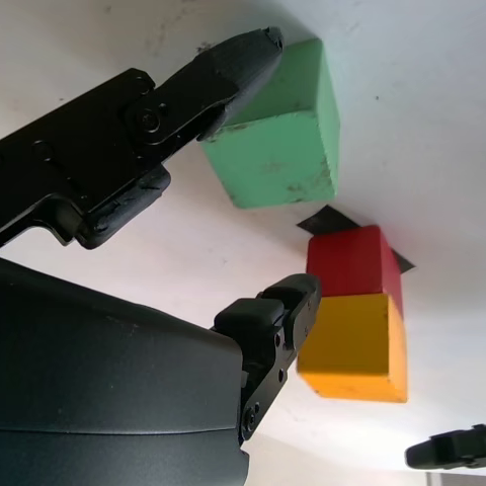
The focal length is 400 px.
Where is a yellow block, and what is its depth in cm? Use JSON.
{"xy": [352, 358], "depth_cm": 20.1}
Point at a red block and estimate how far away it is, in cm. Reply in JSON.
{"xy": [352, 260], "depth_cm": 23.7}
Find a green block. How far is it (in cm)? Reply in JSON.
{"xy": [273, 156], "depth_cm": 15.9}
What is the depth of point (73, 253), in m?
0.367
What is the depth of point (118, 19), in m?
0.174
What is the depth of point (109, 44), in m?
0.185
